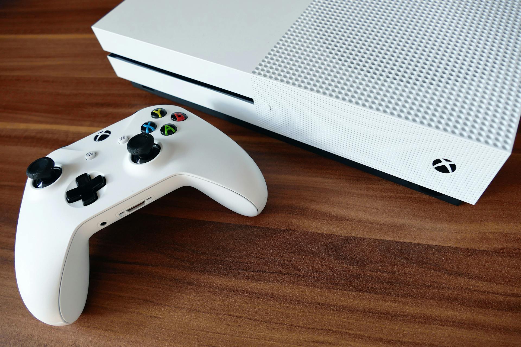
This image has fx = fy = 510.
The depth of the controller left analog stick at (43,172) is 12.8 in.
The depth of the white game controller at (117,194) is 12.8 in.
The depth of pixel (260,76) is 13.6 in.
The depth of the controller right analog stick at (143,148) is 12.9 in.
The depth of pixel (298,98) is 13.5 in.
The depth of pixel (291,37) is 14.6 in.
